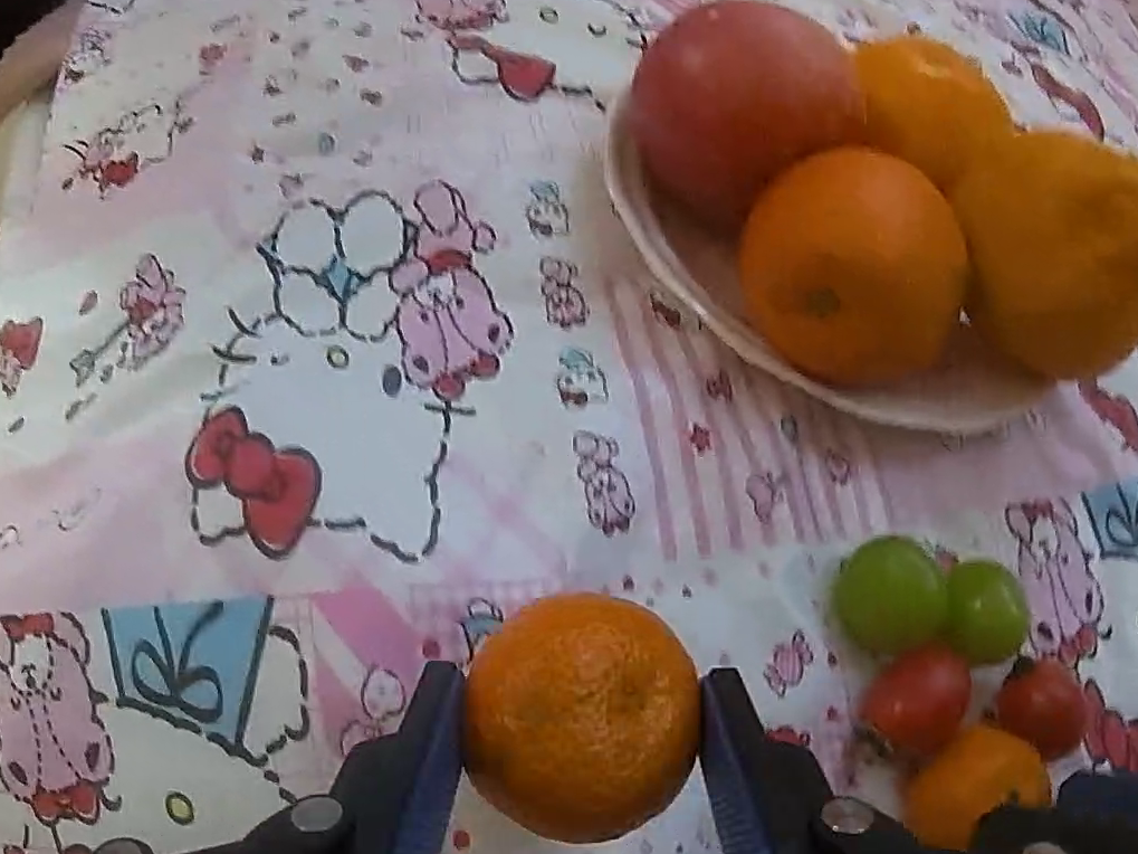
Does the left side of the frame lie nearer to the knobbly citrus than the right side does? No.
After mirroring the image left-to-right, which would appear higher, the small mandarin at <581, 717> or the knobbly citrus? The knobbly citrus.
If a sheet slid horizontally across the camera's lens and covered the knobbly citrus before the small mandarin at <581, 717>, which side did it come in from, left or right? Right.
To get rid of the apple with a single half-width crop, which side should I cut away, right or left? Right.
Switching sharp focus from the apple to the small mandarin at <581, 717>, should the focus distance move nearer or farther? Nearer.
Cutting a taut straight cable from the camera to each object, which object, the small mandarin at <581, 717> or the apple, gets the shorter cable? The small mandarin.
